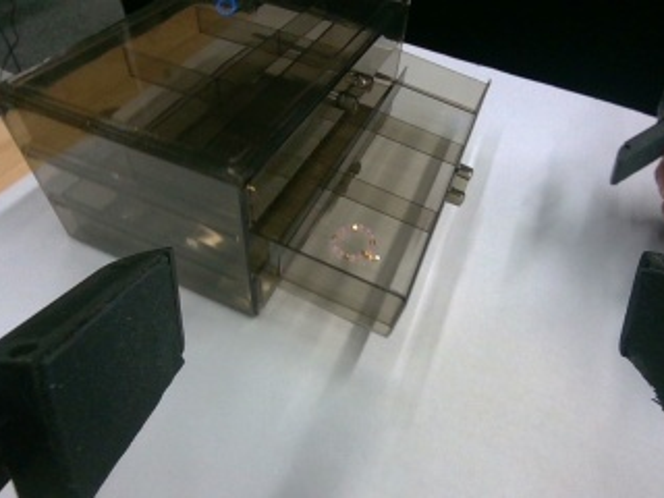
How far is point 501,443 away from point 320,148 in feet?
0.608

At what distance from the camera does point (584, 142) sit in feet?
1.301

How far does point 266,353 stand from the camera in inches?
9.78

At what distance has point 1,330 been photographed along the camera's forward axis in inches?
9.72

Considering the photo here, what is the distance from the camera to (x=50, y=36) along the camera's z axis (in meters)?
1.621

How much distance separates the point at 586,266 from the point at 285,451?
0.769 feet

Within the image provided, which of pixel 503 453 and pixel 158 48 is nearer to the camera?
pixel 503 453

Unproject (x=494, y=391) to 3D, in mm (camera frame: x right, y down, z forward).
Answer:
(90, 79, 243)

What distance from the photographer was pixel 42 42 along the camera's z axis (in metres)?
1.593

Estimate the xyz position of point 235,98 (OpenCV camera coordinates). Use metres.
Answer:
(-0.057, -0.089, 0.270)

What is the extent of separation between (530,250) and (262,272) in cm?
19.2

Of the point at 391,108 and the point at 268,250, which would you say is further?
the point at 391,108

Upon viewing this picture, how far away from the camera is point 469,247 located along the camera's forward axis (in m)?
0.307

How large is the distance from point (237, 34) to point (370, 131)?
0.115m

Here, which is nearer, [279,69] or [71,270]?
[71,270]

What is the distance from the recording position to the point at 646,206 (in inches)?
13.70

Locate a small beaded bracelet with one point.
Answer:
[355,241]

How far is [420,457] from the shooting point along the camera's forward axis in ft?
0.718
